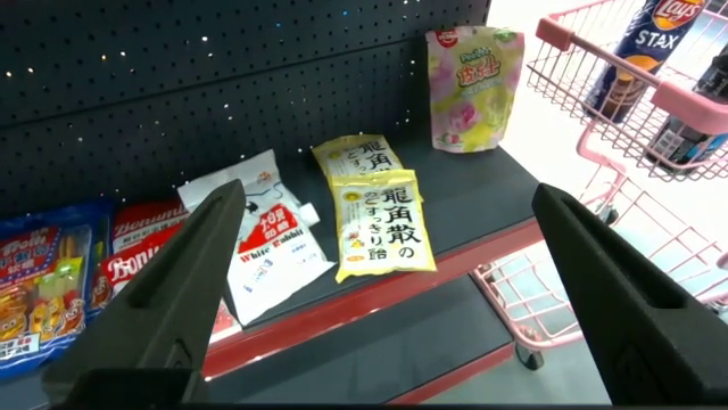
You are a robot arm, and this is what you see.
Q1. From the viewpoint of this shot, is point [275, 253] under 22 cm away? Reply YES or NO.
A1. NO.

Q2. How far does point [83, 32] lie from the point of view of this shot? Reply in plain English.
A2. Roughly 43.0 cm.

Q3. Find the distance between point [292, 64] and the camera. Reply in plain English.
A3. About 55.6 cm from the camera.

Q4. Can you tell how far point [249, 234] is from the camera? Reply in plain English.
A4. Estimated at 49.4 cm.

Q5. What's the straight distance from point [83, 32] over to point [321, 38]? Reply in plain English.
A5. I get 29.2 cm.

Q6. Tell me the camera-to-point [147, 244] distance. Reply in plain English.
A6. About 48.4 cm from the camera.

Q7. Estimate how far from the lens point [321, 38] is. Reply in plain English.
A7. 54.6 cm.

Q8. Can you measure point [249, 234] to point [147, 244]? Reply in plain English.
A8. Around 13.2 cm.

